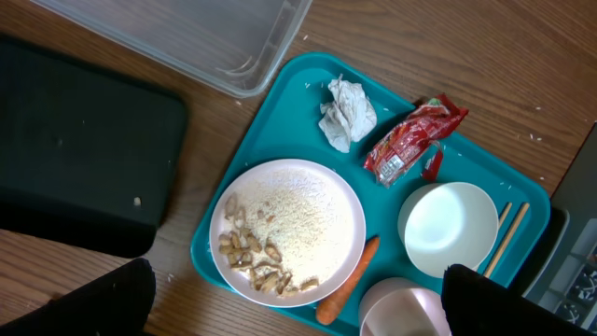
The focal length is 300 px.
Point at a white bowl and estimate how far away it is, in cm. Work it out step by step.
Position in the image: (342, 192)
Edge pixels: (210, 233), (365, 233)
Size in pixels = 365 − 210 = 155 px
Real size ≈ 18.5 cm
Depth = focal length × real size ÷ size in pixels = 300 × 18.5 ÷ 155 = 35.8 cm
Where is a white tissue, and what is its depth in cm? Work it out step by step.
Position in the image: (349, 121)
Edge pixels: (324, 131), (364, 93)
Size in pixels = √((364 − 324)² + (131 − 93)²) = 55 px
Real size ≈ 6.0 cm
Depth = focal length × real size ÷ size in pixels = 300 × 6.0 ÷ 55 = 32.7 cm
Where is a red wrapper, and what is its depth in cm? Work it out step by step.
Position in the image: (430, 124)
Edge pixels: (383, 184), (459, 108)
Size in pixels = √((459 − 383)² + (184 − 108)²) = 107 px
Real size ≈ 12.1 cm
Depth = focal length × real size ÷ size in pixels = 300 × 12.1 ÷ 107 = 33.9 cm
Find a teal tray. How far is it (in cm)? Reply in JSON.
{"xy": [284, 134], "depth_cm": 35.8}
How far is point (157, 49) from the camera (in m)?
0.33
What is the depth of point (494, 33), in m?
0.37
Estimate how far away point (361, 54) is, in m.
0.36
